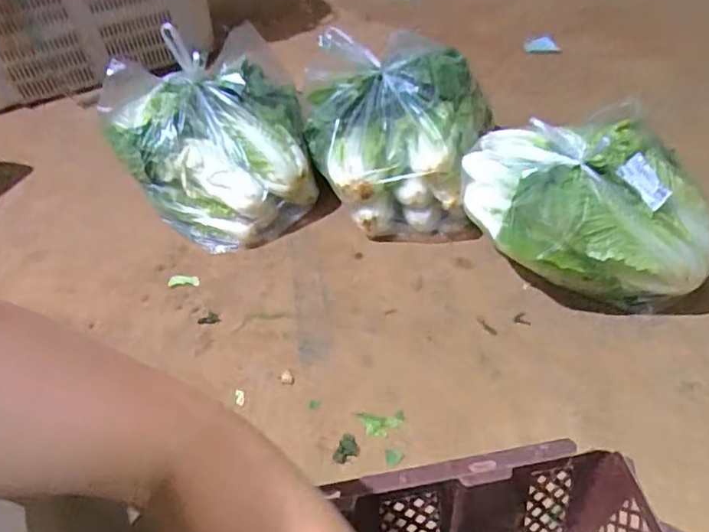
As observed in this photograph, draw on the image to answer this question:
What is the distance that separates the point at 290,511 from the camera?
12.21 inches

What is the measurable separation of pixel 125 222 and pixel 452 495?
957mm

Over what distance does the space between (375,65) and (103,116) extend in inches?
18.14

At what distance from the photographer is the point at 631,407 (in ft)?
2.36

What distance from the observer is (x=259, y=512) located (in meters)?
0.30

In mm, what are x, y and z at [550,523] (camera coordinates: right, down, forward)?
(165, 218, 486)

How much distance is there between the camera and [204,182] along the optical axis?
954 millimetres

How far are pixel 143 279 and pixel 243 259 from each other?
0.603ft

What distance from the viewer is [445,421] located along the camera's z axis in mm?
742

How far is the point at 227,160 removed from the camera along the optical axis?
0.95m

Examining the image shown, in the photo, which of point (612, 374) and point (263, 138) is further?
point (263, 138)

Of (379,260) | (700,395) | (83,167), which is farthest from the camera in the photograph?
(83,167)

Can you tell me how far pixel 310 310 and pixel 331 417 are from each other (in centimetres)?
17.9

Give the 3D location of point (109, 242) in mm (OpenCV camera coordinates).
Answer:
(-506, -49, 1187)

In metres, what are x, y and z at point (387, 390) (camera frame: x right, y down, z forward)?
(0.045, 0.167, 0.773)

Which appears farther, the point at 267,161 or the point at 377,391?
the point at 267,161

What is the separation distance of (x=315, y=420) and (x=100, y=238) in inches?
27.79

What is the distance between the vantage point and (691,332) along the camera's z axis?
79.0 centimetres

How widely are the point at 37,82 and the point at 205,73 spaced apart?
0.61 meters

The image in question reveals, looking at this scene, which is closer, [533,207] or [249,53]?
[533,207]

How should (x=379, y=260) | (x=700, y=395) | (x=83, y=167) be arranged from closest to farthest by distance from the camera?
1. (x=700, y=395)
2. (x=379, y=260)
3. (x=83, y=167)

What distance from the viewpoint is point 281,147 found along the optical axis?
0.96 meters

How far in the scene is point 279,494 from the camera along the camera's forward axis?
0.31 meters
